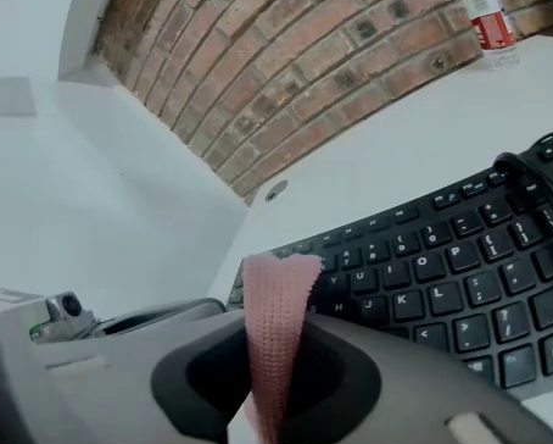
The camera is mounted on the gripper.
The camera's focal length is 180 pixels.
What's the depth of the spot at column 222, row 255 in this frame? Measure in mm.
499 mm
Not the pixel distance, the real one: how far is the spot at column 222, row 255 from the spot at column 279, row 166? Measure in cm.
28.8 cm
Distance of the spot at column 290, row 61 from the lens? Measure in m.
0.292 m
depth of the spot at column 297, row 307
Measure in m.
0.072 m
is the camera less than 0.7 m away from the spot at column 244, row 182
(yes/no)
Yes
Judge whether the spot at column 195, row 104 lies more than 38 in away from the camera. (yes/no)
No
